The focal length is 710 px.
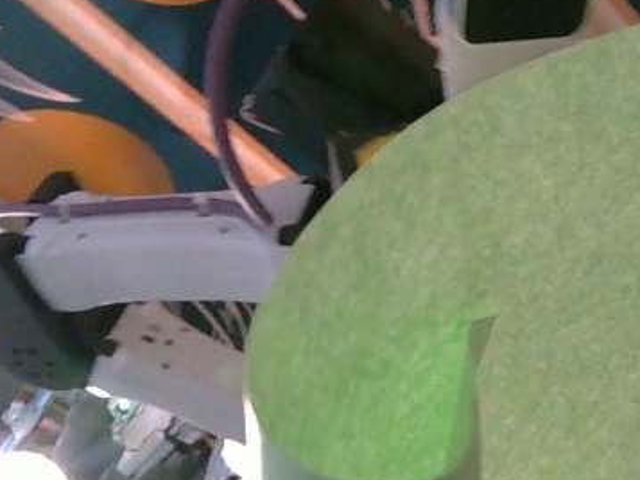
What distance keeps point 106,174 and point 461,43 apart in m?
0.644

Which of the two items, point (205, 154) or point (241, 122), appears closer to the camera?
point (241, 122)

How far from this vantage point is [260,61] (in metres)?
0.678

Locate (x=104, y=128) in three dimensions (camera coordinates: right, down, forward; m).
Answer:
(-0.230, -0.119, 0.783)

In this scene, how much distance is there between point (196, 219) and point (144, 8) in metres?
0.392

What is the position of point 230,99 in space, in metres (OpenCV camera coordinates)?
(-0.085, -0.133, 0.694)

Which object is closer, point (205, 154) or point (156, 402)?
point (156, 402)

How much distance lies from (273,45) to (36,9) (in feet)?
0.815

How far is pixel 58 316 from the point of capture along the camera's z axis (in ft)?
1.490

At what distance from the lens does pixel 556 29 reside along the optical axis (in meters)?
0.228

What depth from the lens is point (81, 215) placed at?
0.442 metres

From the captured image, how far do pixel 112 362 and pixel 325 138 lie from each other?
243 millimetres

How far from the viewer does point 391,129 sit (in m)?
0.312

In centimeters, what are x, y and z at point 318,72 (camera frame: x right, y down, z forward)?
(0.0, -7.0, 30.4)

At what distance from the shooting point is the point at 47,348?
17.90 inches

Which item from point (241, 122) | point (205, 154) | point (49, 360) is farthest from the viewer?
point (205, 154)

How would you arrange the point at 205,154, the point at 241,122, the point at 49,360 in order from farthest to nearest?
the point at 205,154, the point at 241,122, the point at 49,360

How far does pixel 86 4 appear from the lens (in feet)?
2.366

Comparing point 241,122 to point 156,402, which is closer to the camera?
point 156,402

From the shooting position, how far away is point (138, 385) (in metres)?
0.483

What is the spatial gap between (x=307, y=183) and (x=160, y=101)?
410 mm

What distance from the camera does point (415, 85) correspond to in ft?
1.019
